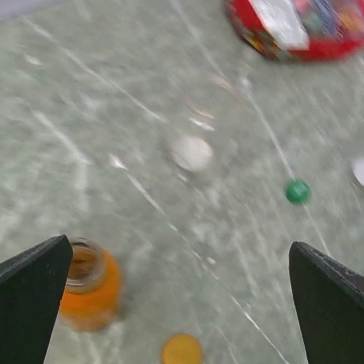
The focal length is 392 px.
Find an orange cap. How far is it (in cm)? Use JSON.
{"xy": [182, 355], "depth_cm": 37.1}
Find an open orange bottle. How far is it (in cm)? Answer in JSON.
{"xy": [88, 287], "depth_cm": 29.7}
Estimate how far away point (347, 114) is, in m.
0.575
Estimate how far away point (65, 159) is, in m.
0.458
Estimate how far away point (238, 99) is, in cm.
55.0
